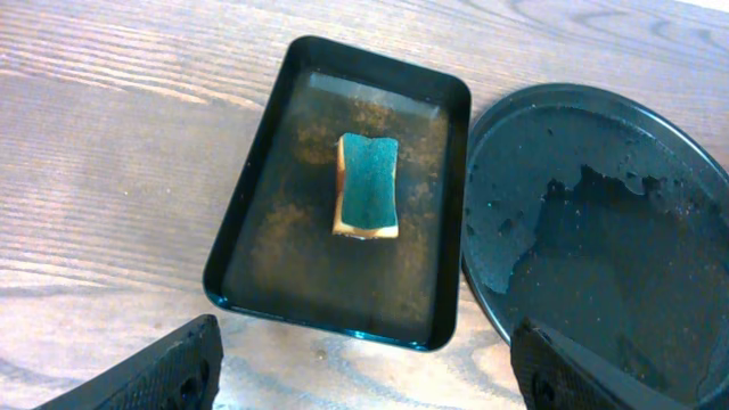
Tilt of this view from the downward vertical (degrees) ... 26°
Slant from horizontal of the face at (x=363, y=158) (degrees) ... 2°
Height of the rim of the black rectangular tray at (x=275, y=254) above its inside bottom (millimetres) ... 33 millimetres
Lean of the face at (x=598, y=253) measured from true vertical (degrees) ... 90°
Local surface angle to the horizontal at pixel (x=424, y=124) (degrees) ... 1°
